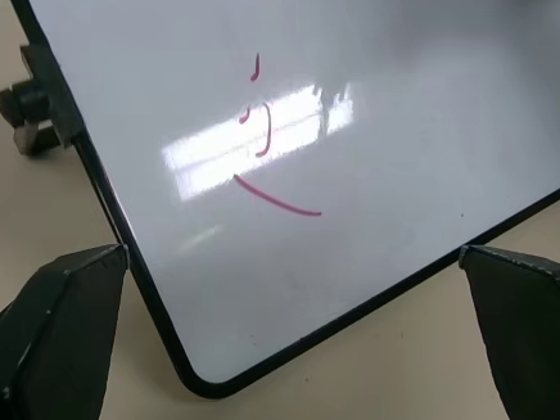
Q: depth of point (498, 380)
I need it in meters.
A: Estimated at 0.091 m.
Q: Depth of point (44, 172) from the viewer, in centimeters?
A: Point (44, 172) sits about 22.3 cm away.
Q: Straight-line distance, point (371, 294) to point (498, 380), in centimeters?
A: The distance is about 9.6 cm.
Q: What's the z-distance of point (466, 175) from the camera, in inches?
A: I'd say 8.5 in.
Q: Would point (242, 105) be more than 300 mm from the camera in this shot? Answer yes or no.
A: no
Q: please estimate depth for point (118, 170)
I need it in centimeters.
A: The camera is 16.0 cm from point (118, 170).
